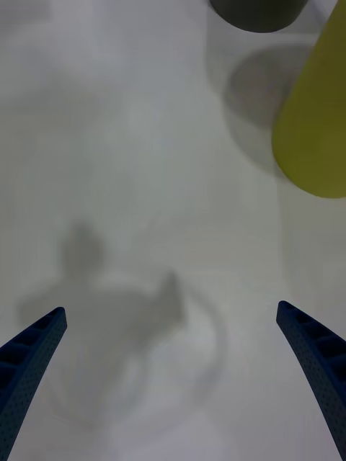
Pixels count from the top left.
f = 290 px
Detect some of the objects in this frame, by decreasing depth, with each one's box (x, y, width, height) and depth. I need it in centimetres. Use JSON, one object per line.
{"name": "dark gray cylinder", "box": [210, 0, 97, 32], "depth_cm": 40.3}
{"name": "yellow cylinder", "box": [272, 0, 74, 197], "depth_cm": 30.7}

